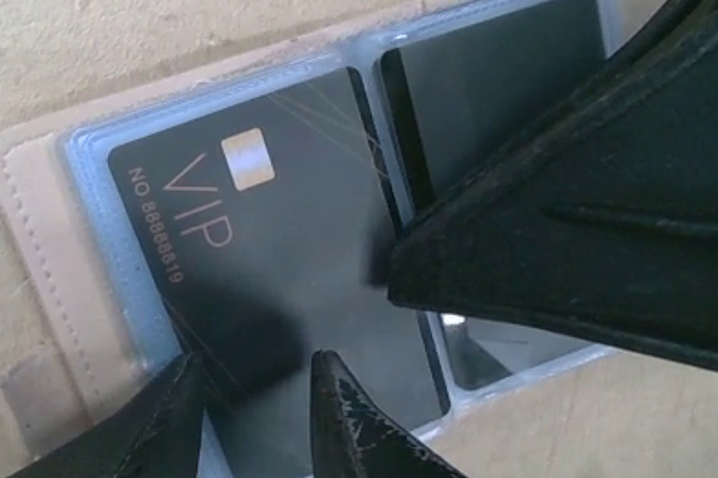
How far in front of the tool tip does the grey credit card at (259, 200) sit along the gripper's pointing direction, ignoring sideways offset? Report lengths in meters.

about 0.031 metres

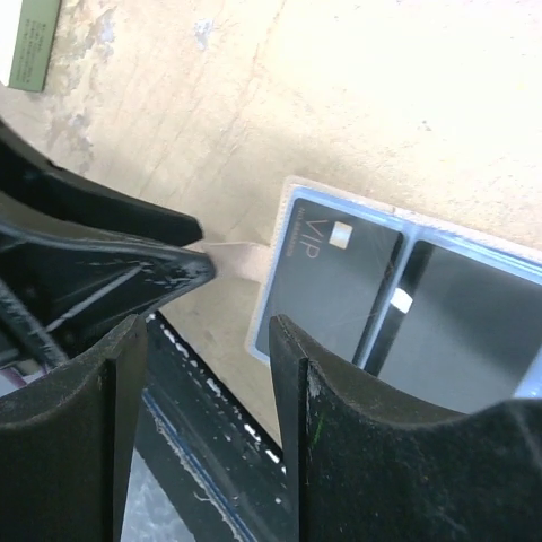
How far in front of the tool tip does the dark grey VIP card at (337, 256) sit along the gripper's pointing direction, ignoring sideways offset? Report lengths in meters.

about 0.055 metres

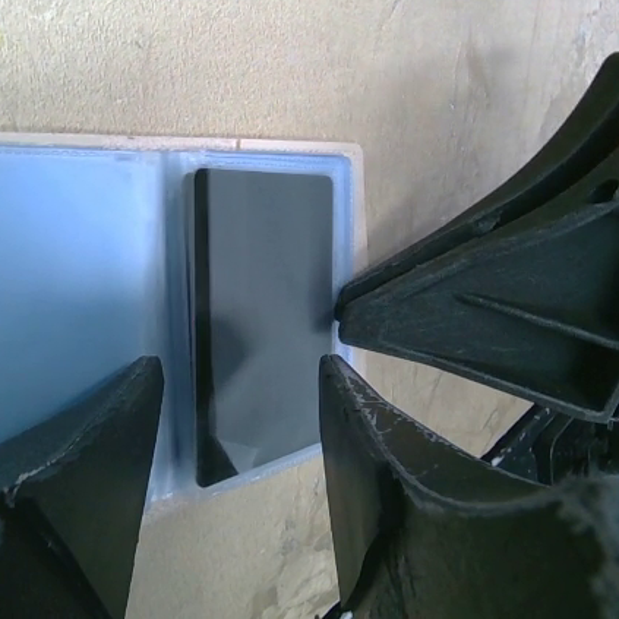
How far in front of the tool tip does the card holder at (59, 259) sit along the gripper's pointing direction, ignoring sideways offset? Report lengths in meters.

about 0.008 metres

